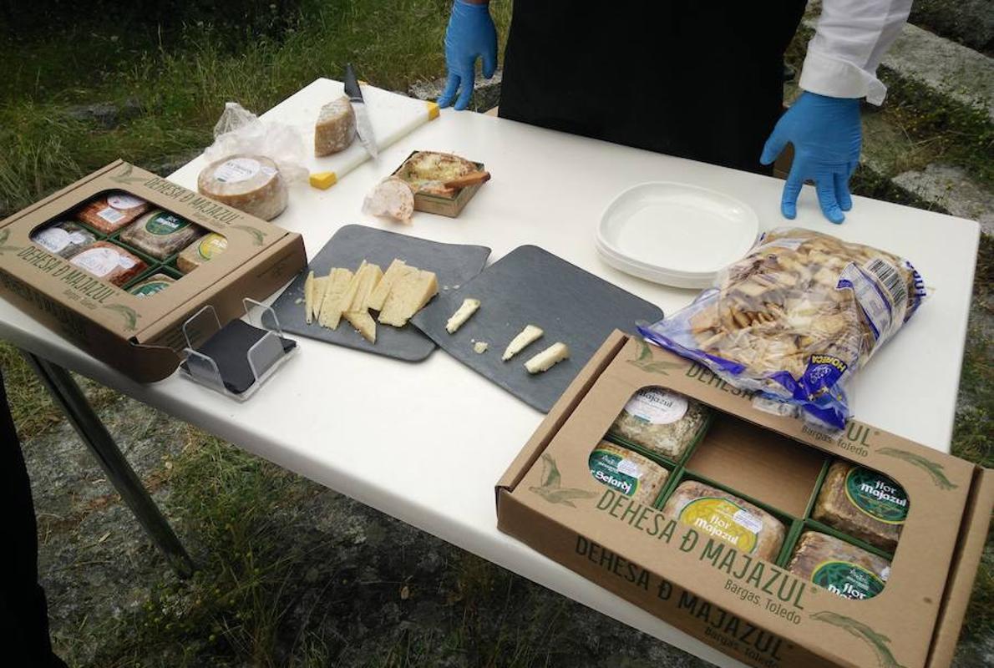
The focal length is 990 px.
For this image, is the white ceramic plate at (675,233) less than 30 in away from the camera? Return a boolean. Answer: False
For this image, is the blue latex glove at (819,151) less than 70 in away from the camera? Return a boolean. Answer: True
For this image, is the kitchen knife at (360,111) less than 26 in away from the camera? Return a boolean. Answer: False
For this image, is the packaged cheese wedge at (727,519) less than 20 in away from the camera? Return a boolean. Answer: False
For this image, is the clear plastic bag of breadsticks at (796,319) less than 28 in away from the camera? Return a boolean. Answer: False
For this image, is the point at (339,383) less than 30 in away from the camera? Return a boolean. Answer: False
